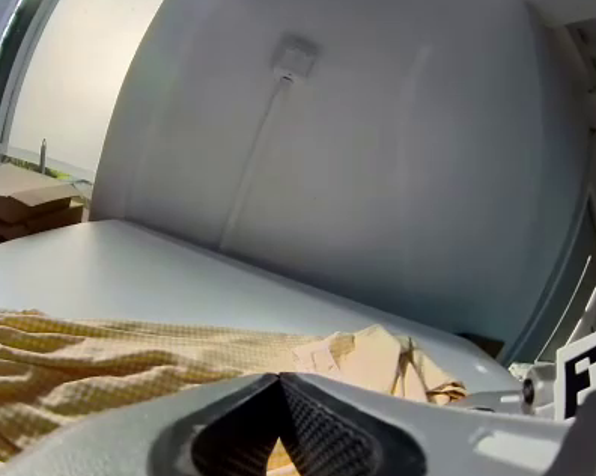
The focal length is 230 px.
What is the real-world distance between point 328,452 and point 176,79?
2.202 ft

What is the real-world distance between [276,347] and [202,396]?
0.731ft

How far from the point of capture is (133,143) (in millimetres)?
457

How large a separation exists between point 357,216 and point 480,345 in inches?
42.65

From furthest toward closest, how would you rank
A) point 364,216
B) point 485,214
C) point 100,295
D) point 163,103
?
point 485,214, point 364,216, point 163,103, point 100,295

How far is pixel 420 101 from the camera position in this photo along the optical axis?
0.59 m

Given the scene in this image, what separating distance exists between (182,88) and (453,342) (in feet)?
3.32

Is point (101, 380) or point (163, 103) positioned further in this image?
point (163, 103)

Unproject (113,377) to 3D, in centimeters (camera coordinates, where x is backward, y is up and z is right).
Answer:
(-12.6, -10.8, -14.5)

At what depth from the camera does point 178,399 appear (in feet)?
0.19

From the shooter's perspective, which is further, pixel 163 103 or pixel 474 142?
pixel 474 142

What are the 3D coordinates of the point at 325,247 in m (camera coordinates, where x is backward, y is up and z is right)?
(-0.631, -0.026, 0.078)

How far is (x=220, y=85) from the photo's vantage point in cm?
48.0

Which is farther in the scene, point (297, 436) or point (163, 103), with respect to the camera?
point (163, 103)

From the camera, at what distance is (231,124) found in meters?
0.51

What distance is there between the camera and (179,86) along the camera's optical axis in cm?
45.7

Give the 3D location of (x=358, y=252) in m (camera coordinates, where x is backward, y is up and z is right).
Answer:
(-0.657, -0.040, 0.178)

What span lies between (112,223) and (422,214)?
0.86 meters

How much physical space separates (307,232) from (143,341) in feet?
1.58

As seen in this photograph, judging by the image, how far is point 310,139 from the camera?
56.0 centimetres

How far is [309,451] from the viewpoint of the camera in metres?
0.07

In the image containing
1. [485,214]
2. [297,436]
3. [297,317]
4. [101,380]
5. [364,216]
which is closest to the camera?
[297,436]

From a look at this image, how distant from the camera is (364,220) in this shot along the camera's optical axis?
640mm
